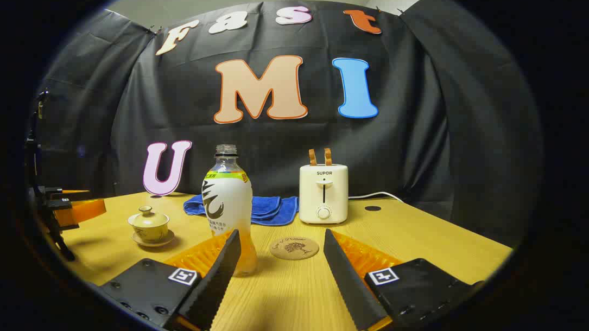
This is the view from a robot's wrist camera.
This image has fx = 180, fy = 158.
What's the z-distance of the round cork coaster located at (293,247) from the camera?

Roughly 11.6 inches

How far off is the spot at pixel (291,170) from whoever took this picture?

Roughly 25.5 inches

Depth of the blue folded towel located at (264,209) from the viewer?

Roughly 19.8 inches

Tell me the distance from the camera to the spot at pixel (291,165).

Roughly 25.4 inches

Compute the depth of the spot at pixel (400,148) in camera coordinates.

Roughly 22.4 inches

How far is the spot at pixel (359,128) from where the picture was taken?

Roughly 23.4 inches

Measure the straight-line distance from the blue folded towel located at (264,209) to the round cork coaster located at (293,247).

Roughly 9.0 inches

